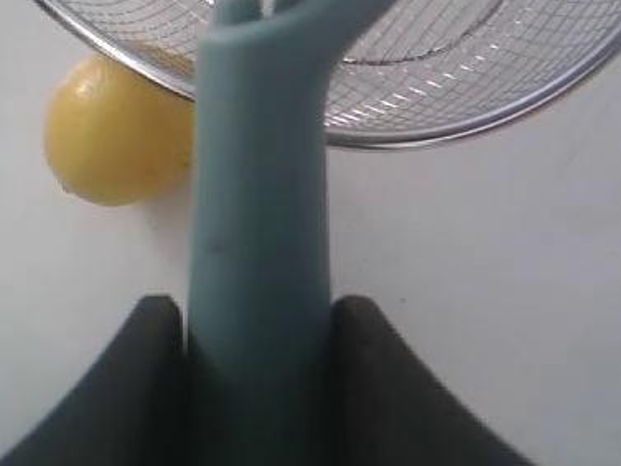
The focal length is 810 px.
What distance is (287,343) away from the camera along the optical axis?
10.5 cm

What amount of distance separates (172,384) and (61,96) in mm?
220

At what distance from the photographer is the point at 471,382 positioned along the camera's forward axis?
0.991ft

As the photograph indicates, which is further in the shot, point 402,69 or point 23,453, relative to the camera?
point 402,69

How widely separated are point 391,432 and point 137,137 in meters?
0.219

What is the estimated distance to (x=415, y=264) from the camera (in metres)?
0.310

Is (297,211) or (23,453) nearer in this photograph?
(23,453)

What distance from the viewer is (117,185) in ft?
0.964

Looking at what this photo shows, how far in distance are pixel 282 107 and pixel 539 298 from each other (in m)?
0.218

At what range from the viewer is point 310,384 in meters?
0.106

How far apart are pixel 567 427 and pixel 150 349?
228 mm

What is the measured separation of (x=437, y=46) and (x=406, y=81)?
0.060 feet

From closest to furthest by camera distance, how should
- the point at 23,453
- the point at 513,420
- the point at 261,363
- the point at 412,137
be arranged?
the point at 23,453 < the point at 261,363 < the point at 412,137 < the point at 513,420

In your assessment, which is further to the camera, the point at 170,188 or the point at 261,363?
the point at 170,188

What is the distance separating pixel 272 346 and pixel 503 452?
0.033 metres

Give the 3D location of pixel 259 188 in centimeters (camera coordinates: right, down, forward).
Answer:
(-0.7, -0.6, 10.4)

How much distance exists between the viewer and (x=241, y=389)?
104 mm

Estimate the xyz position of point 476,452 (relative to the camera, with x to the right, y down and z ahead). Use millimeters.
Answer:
(15, 20, 81)

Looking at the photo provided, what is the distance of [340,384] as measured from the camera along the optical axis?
10.5 centimetres

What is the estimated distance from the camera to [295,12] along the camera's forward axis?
0.108m

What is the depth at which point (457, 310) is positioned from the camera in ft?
1.003

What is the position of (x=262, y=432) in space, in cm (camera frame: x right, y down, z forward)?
(-0.6, 2.4, 10.4)

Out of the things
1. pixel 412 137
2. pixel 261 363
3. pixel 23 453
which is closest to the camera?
pixel 23 453
